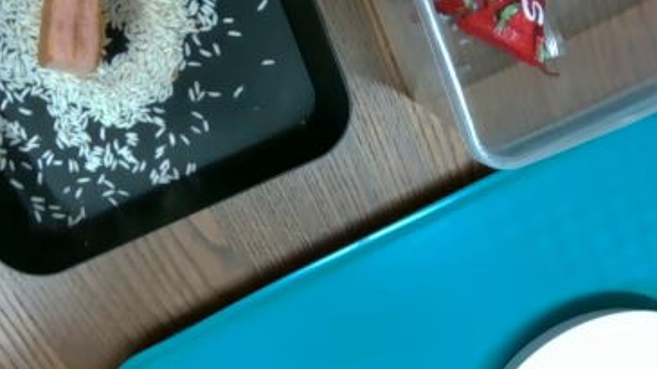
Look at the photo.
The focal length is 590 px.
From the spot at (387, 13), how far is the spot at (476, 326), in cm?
20.2
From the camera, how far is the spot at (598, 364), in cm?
40.1
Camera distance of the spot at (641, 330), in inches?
15.7
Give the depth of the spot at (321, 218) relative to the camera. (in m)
0.339
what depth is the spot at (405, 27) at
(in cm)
30.0
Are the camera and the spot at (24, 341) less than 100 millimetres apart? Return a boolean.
False
